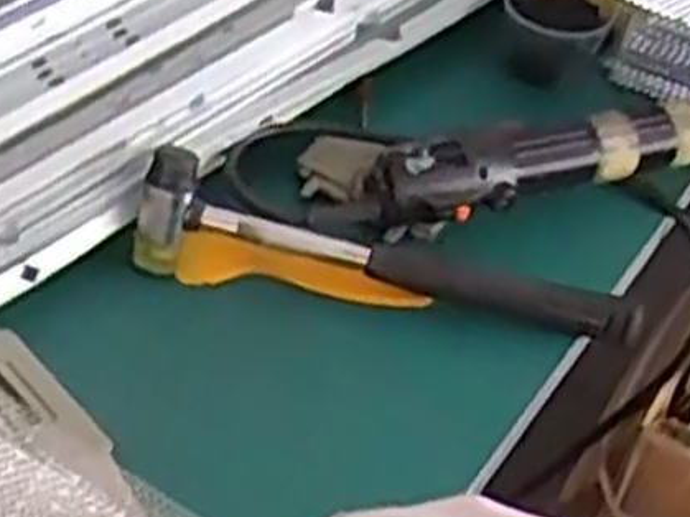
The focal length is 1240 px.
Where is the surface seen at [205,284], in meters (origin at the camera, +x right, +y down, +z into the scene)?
(-0.071, 0.013, 0.623)

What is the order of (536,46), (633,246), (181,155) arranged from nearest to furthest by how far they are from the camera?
(181,155)
(633,246)
(536,46)

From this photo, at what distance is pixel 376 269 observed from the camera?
61.2 cm

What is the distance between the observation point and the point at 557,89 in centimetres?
77.5

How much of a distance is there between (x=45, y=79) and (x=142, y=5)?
70 mm

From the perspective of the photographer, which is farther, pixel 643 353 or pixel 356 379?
pixel 643 353

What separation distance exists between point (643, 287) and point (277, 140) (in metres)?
0.220

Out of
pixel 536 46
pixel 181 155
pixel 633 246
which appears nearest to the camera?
pixel 181 155

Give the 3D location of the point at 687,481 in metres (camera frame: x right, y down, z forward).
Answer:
(0.192, 0.125, 0.716)

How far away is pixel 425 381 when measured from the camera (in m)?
0.642

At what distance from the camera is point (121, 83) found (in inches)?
24.67

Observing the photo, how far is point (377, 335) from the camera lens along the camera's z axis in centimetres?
63.1

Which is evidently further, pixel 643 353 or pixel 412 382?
pixel 643 353

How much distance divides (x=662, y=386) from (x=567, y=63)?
20.0cm

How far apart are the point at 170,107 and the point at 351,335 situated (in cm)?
14.8

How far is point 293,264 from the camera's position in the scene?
0.613 meters

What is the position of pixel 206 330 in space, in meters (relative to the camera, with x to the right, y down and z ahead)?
(-0.071, 0.037, 0.637)

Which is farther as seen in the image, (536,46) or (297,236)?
(536,46)

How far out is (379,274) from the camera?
61.2 centimetres

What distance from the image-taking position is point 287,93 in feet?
2.167

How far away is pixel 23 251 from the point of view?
56.6cm

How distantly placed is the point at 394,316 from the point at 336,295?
31mm
